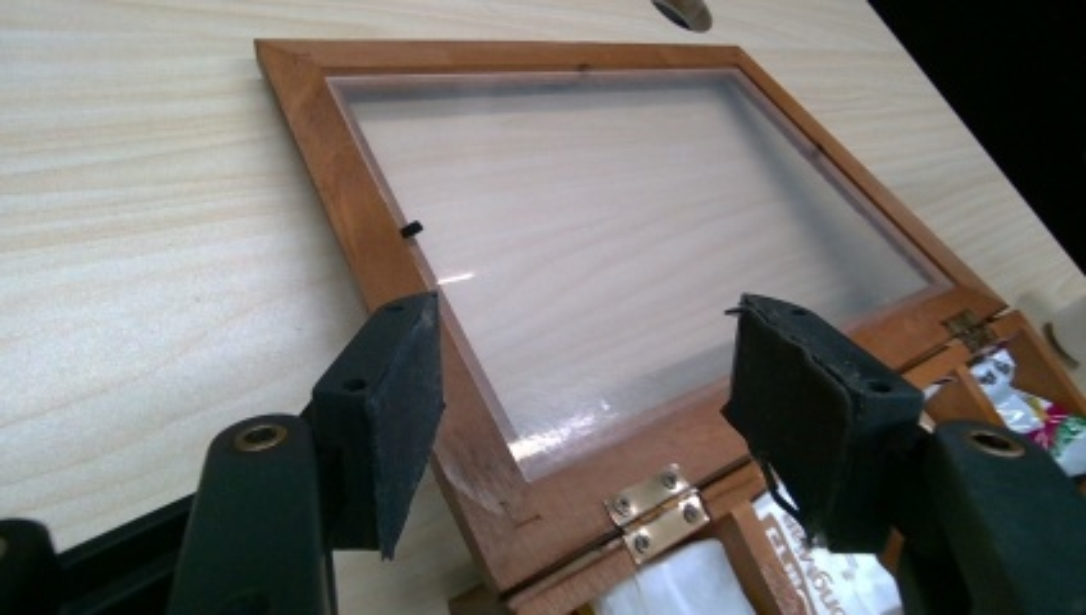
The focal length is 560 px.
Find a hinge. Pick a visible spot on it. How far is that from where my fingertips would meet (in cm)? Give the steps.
Where the fingertips would meet: at (590, 344), depth ~ 11.4 cm
Hinge: at (656, 513), depth ~ 13.3 cm
Forward = object depth - fingertip depth = 13.3 - 11.4 = 1.9 cm
Right of the fingertips ~ 1.8 cm
Down from the fingertips ~ 4.2 cm
Total distance = sqrt(forward**2 + right**2 + down**2) = sqrt(1.9**2 + 1.8**2 + 4.2**2) = 4.9 cm
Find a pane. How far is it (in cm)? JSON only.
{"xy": [621, 198], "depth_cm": 25.1}
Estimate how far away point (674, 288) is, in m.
0.240
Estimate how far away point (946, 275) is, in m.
0.246
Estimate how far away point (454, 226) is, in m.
0.208
